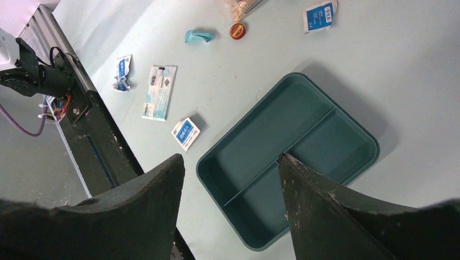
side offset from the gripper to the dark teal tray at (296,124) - Right by 9.3 cm
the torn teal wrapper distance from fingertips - 32.7 cm
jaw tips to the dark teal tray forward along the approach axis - 13.8 cm
